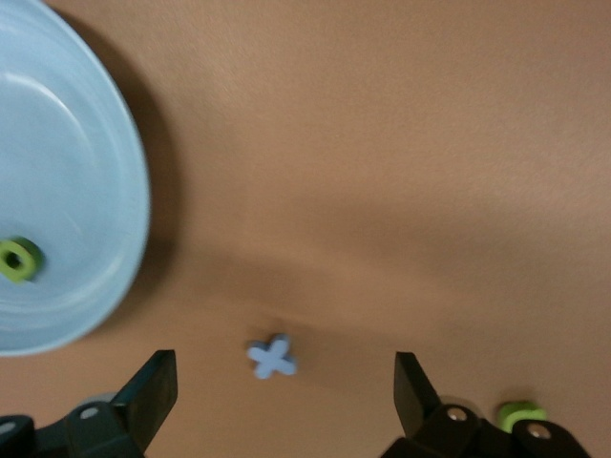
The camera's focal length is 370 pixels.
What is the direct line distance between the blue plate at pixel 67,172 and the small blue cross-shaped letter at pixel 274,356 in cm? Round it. 16 cm
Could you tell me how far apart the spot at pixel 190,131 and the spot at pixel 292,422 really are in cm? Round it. 19 cm
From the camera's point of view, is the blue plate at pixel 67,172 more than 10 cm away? Yes
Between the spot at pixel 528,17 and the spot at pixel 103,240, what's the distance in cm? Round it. 25 cm
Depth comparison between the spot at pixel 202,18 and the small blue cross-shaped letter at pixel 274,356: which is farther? The small blue cross-shaped letter at pixel 274,356
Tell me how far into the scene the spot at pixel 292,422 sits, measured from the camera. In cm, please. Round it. 24 cm
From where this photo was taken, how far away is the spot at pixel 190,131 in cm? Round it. 20 cm
